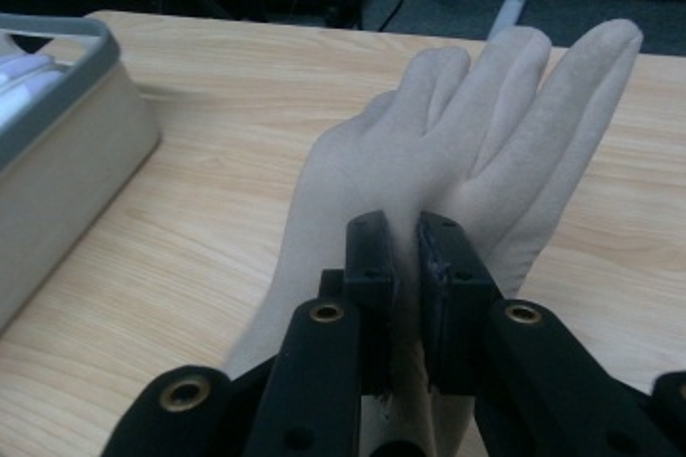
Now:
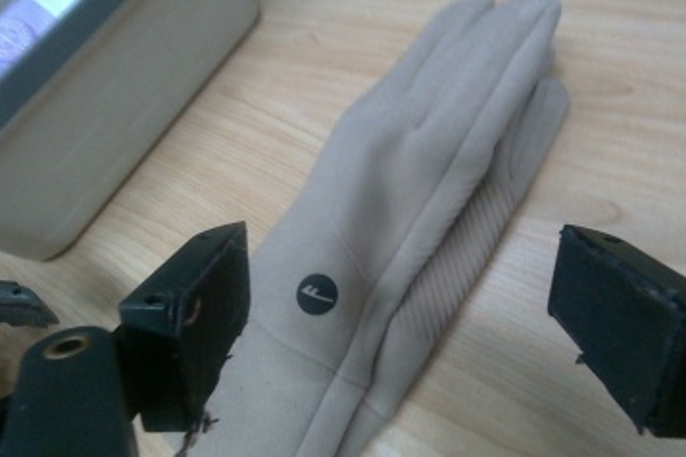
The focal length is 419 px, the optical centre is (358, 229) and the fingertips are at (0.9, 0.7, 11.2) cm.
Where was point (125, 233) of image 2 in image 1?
[22, 374]
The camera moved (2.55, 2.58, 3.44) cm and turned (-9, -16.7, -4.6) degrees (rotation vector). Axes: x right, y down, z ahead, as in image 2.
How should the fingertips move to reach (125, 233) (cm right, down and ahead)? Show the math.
In image 1: (22, 374)
Lens distortion: small
Without the rotation = (22, 374) rotated by (9, 16.7, 4.6) degrees = (190, 269)
Parallax in x = 190 − 125 = 65 px
Pixels from centre = 190 − 358 = -168 px
Depth = (focal length × move right − pixels from centre × move ahead) / parallax = (419 × 2.55 − (-168) × 3.44) / 65 = (1068.45 − (-577.92)) / 65 = 1646.37 / 65 = 25.3 cm
Right of the camera = (x − centre x) × depth / focal length = (125 − 358) × 25.3 / 419 = -14.1 cm
Down from the camera = (y − centre y) × depth / focal length = (233 − 229) × 25.3 / 419 = 0.2 cm
From the fingertips = (right, down, depth) − fingertips = (-14.1, 0.2, 25.3) − (0.9, 0.7, 11.2) = (-15.0, -0.5, 14.1) cm
Is that point where the fingertips would close? no
